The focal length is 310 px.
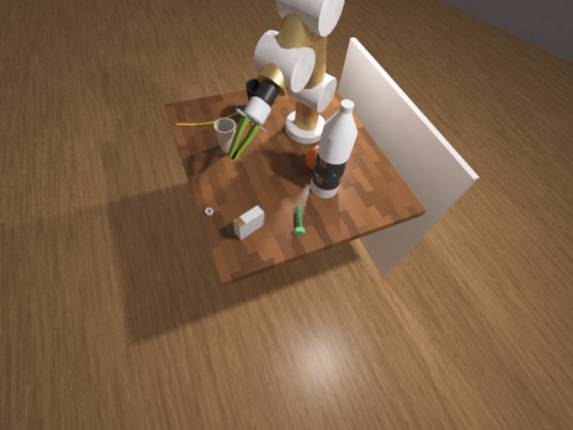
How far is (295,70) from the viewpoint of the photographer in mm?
740

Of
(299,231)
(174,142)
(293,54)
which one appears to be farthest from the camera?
(174,142)

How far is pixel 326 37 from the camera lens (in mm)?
773

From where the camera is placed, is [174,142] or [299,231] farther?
[174,142]

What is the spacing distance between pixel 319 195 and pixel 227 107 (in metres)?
0.499

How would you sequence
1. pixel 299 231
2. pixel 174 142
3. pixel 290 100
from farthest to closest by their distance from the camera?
pixel 174 142
pixel 290 100
pixel 299 231

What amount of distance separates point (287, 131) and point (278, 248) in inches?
17.40

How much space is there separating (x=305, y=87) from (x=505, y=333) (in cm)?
142.4

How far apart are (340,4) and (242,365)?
4.147 ft

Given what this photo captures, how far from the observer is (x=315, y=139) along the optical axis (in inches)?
41.38

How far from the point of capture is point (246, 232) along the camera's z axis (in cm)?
83.5

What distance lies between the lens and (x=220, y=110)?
1.120 meters

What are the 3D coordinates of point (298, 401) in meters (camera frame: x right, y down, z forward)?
(0.047, 0.739, 1.194)

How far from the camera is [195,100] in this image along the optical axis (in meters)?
1.139

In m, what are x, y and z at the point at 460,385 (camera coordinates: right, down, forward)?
(0.736, 0.722, 1.260)

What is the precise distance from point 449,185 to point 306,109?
19.87 inches

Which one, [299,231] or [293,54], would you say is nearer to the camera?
[293,54]

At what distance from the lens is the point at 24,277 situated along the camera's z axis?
1.387 meters

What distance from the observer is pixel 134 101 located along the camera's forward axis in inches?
80.59

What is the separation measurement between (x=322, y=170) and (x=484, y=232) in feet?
4.395

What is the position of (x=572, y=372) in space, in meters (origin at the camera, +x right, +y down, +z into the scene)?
(1.280, 0.703, 1.316)

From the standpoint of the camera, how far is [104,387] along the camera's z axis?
118.3 centimetres
